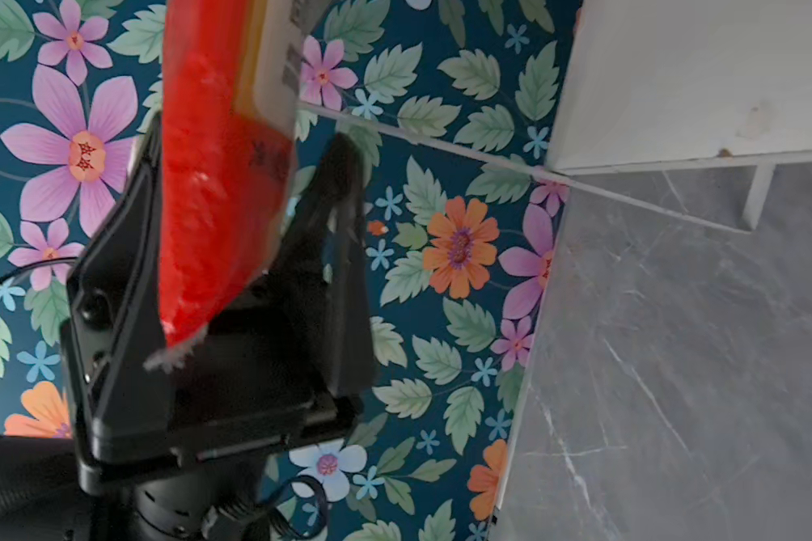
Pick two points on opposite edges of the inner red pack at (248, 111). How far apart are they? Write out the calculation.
Real size ≈ 2.7 cm
Edges: (163, 102), (295, 117)
Size in pixels = √((295 − 163)² + (117 − 102)²) = 133 px
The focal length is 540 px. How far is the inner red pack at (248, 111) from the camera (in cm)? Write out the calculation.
Distance = focal length × real size / size in pixels = 540 × 2.7 / 133 = 11.0 cm
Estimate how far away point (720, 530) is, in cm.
35.7
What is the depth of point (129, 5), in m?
0.484
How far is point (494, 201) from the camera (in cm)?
61.5
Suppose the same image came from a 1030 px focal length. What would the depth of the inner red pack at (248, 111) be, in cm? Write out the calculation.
Distance = focal length × real size / size in pixels = 1030 × 2.7 / 133 = 20.9 cm
